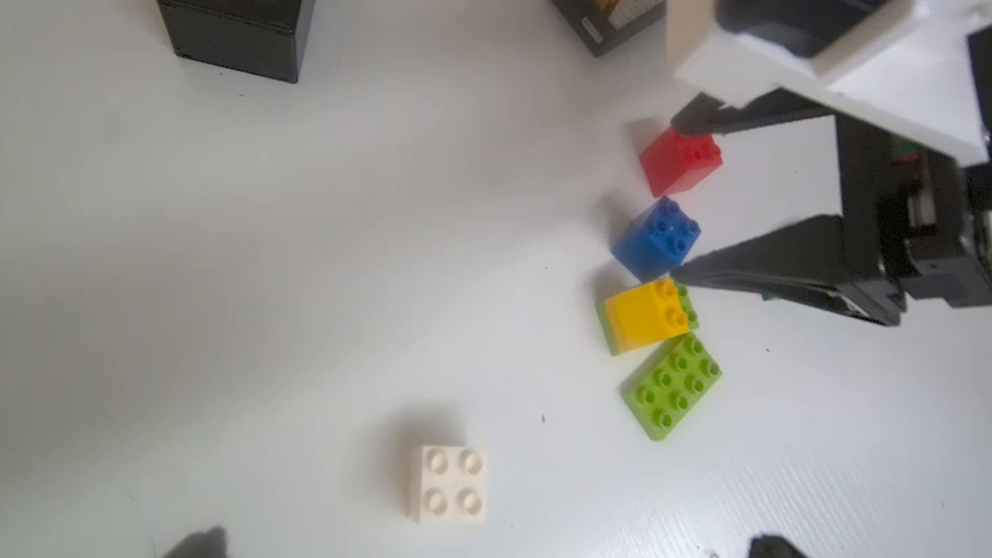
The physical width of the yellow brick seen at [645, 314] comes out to 0.042m.
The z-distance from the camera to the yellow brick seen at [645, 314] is 0.307m.
